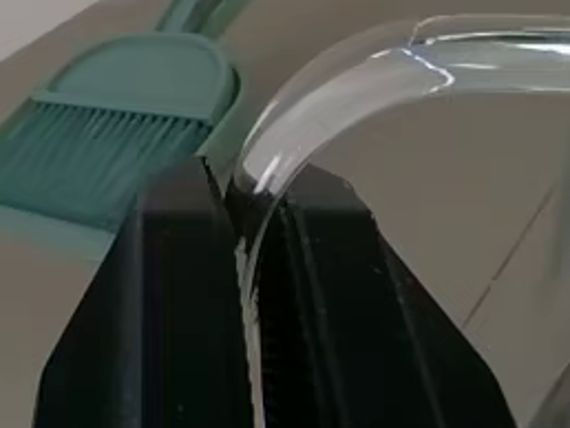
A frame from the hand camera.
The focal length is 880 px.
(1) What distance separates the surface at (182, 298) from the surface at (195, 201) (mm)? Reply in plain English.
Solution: A straight line from the surface at (182, 298) to the surface at (195, 201) would be 12 mm long.
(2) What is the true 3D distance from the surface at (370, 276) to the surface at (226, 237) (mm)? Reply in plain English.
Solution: The estimated distance from the surface at (226, 237) to the surface at (370, 276) is 12 mm.
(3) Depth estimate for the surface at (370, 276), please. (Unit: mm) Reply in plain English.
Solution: The depth at the surface at (370, 276) is 75 mm.
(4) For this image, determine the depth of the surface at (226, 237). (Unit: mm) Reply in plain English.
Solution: In camera coordinates, the surface at (226, 237) has a depth of 76 mm.
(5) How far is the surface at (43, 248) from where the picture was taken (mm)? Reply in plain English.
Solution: The distance between the lens and the surface at (43, 248) is 346 mm.
